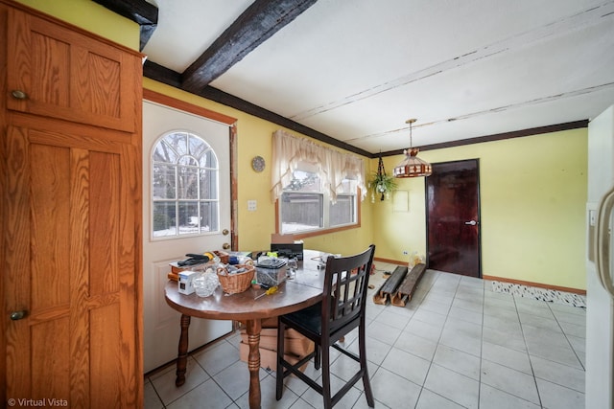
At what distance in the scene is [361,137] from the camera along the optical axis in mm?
3605

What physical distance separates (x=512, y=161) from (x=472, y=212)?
94 centimetres

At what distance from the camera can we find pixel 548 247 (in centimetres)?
316

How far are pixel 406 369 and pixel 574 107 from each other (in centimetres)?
341

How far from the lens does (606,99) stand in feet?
7.39

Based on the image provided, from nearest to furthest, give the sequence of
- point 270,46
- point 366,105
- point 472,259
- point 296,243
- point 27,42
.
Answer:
point 27,42 → point 270,46 → point 296,243 → point 366,105 → point 472,259

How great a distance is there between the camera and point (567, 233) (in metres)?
3.04

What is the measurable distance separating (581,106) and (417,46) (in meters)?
2.53

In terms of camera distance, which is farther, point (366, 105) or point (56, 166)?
point (366, 105)

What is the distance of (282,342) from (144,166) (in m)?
1.64

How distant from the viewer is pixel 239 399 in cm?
145

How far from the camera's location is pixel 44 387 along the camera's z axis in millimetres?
890

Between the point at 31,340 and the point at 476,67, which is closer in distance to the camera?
the point at 31,340

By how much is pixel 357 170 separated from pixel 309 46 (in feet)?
9.22

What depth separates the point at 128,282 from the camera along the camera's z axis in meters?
1.09

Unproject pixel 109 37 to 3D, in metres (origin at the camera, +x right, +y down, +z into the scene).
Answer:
(-1.03, -0.87, 1.13)

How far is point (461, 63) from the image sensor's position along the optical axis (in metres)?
1.70

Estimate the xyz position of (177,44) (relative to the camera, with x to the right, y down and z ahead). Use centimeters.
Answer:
(-90, -111, 151)

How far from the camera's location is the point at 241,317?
1081 millimetres

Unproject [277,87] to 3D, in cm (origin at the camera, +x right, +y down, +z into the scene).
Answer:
(-28, -112, 207)

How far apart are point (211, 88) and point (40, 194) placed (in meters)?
1.57

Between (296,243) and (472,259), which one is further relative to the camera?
(472,259)

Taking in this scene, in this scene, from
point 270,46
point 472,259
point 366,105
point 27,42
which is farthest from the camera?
point 472,259
